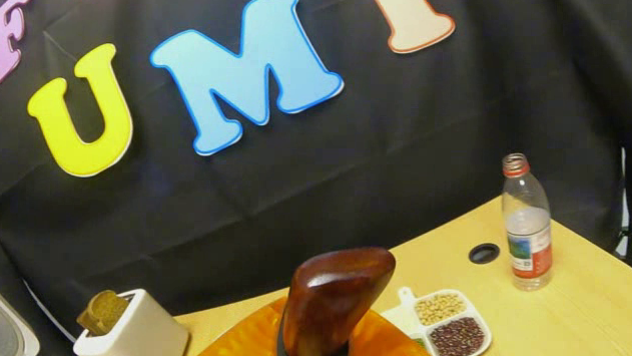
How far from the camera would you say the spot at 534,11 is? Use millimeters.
Depth: 496 millimeters.

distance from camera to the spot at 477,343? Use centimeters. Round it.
Roughly 31 centimeters from the viewpoint.

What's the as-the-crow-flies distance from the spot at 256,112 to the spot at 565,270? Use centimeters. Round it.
Around 65 centimeters, point to point.

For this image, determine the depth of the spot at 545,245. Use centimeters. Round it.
The spot at 545,245 sits about 32 centimeters away.

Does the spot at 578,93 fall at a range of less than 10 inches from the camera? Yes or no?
no

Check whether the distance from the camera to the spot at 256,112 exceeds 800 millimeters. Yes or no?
no

